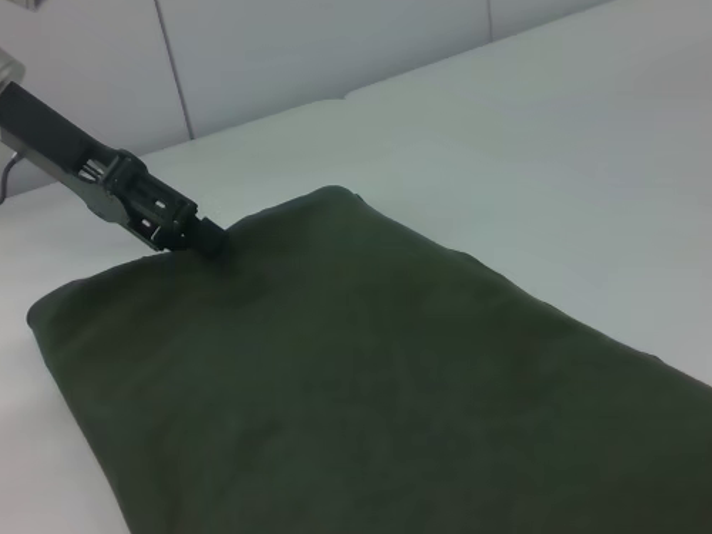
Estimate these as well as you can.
- Which is the far one, point (x=516, y=509) or the shirt located at (x=363, y=396)?
A) the shirt located at (x=363, y=396)
B) point (x=516, y=509)
- A
- How far does point (x=69, y=474) lie from the point of view of this shot?
A) 19 centimetres
B) 40 centimetres
- B
- From the camera's point of view, which is nearer: point (x=201, y=20) or point (x=698, y=237)?
A) point (x=698, y=237)
B) point (x=201, y=20)
- A
